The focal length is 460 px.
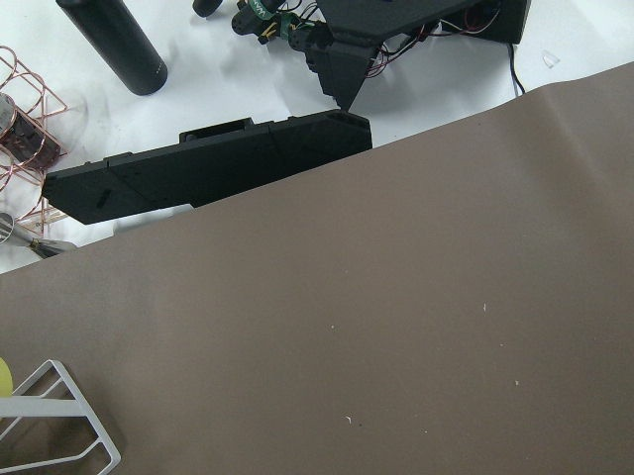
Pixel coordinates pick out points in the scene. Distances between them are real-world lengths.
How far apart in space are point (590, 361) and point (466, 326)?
11.0cm

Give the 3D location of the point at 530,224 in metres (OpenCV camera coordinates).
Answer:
(0.212, -0.016, 0.458)

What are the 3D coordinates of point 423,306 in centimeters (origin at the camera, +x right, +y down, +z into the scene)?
(10.3, 6.4, 44.7)

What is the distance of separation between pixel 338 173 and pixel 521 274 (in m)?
0.214

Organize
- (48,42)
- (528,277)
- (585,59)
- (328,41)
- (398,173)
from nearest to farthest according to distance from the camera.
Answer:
(528,277) → (398,173) → (328,41) → (585,59) → (48,42)

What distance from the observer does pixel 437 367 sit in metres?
0.427

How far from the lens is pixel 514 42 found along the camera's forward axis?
63.7cm

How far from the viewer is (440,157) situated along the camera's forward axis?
1.628 ft

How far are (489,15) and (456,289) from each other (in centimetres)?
38.9

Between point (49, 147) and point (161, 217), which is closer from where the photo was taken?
point (161, 217)

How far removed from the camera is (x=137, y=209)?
0.597m

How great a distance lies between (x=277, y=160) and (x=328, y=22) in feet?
0.585

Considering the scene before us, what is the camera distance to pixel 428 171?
1.617 ft

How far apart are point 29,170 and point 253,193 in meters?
0.411

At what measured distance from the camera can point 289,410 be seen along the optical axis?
435 millimetres

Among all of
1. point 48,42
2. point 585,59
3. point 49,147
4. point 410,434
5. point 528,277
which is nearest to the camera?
point 410,434

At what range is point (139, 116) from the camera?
71.0 cm

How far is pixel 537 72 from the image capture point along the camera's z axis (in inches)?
24.64

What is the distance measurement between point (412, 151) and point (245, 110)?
11.52 inches

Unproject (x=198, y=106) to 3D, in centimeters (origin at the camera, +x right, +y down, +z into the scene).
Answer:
(-18.0, -20.3, 69.8)

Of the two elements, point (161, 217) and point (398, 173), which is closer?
point (398, 173)

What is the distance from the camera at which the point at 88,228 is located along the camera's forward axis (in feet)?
2.137

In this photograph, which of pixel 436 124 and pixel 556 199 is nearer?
pixel 556 199
